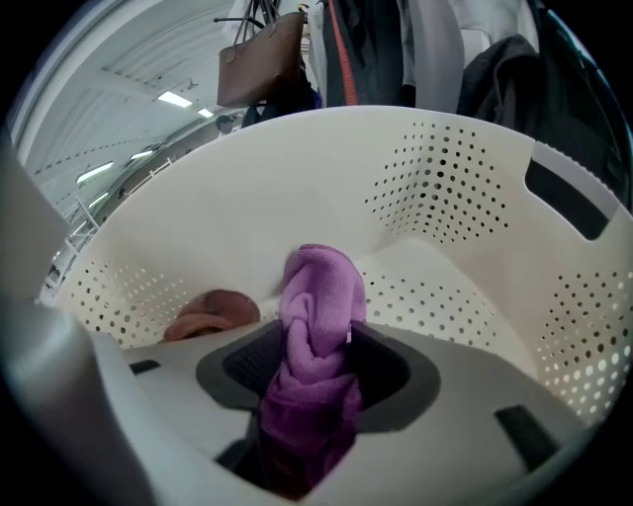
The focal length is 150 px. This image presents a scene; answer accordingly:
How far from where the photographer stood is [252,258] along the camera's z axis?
0.345ft

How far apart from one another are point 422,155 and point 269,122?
126 millimetres

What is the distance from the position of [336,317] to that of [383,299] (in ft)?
0.215

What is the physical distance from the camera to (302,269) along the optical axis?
103 millimetres

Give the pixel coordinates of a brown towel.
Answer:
[208, 315]

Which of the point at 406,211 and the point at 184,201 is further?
the point at 406,211

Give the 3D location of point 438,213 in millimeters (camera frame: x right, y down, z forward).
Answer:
(129, -41, 128)

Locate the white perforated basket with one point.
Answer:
(464, 187)

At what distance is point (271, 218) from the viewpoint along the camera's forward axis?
9.4cm

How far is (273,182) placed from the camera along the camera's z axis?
0.081 m

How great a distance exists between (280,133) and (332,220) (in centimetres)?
6.9

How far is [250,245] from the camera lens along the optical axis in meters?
0.099

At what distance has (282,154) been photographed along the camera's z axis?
0.073m

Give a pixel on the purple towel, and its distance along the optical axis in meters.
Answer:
(318,296), 0.091 meters

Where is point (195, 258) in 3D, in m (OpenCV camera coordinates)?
(-0.082, 0.004, 0.086)

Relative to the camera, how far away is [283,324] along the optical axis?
0.096 m

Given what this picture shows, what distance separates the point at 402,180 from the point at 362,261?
0.287 ft

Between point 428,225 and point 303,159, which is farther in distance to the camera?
point 428,225

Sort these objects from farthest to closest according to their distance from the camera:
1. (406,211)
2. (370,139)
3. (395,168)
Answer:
(406,211), (395,168), (370,139)

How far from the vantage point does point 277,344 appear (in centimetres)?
8.4
